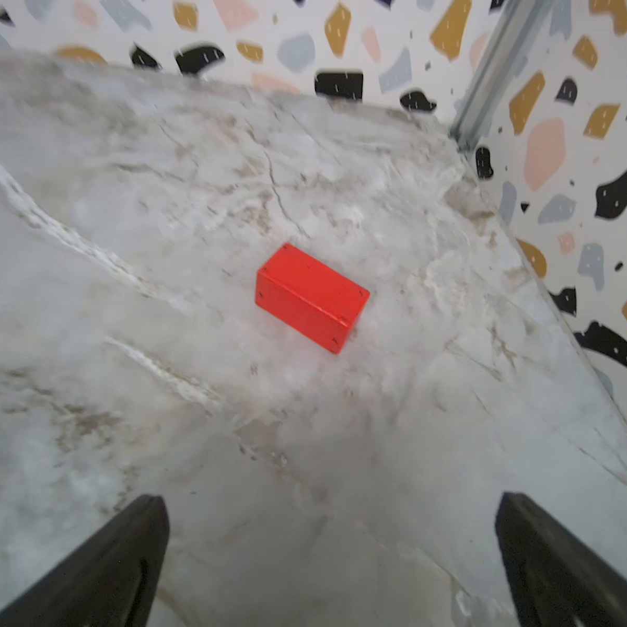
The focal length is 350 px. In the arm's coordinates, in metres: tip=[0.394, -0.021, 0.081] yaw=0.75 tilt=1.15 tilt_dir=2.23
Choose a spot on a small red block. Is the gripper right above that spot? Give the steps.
Small red block: at (311, 295)
Spot straight below the gripper: (302, 548)
Offset right in the image ≈ -0.006 m (measured parallel to the ground, though from here the point appears right of the landing spot)
Offset up in the image ≈ 0.104 m
Image right, in the arm's axes = (cos(yaw), sin(yaw)) = (cos(0.75), sin(0.75)) = (0.732, 0.682)
Image up, in the arm's axes = (-sin(yaw), cos(yaw)) = (-0.682, 0.732)
Move = offset right × image right + offset up × image up = -0.006 × (0.732, 0.682) + 0.104 × (-0.682, 0.732) = (-0.075, 0.072) m
Goal = tip + move = (0.394, -0.021) + (-0.075, 0.072) = (0.319, 0.051) m
Length of the move = √((-0.075)² + 0.072²) = 0.104 m
Lined up (within 0.02 m)? 0.104 ≥ 0.02, so no
